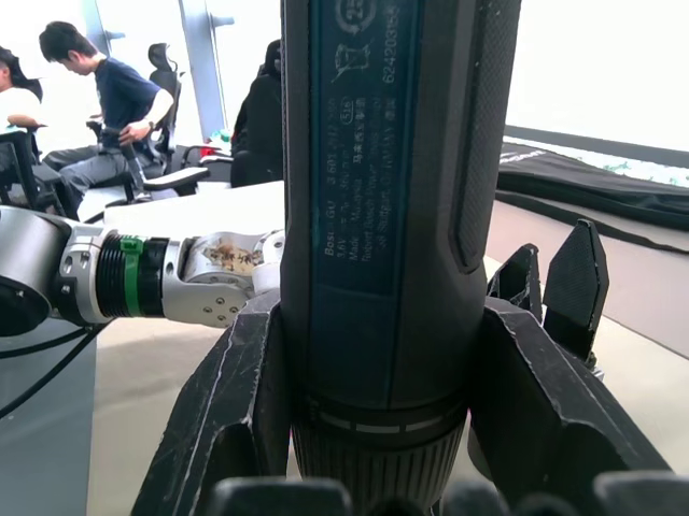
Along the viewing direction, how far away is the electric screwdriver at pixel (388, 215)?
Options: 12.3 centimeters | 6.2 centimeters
6.2 centimeters
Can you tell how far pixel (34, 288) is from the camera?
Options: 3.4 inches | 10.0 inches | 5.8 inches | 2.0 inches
10.0 inches
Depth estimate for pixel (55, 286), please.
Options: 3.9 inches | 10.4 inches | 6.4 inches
10.4 inches
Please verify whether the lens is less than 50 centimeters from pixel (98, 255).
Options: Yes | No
Yes
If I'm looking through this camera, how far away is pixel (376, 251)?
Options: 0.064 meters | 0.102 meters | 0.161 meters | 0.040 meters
0.064 meters
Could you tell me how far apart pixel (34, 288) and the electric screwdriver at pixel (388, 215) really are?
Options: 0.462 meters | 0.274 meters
0.274 meters
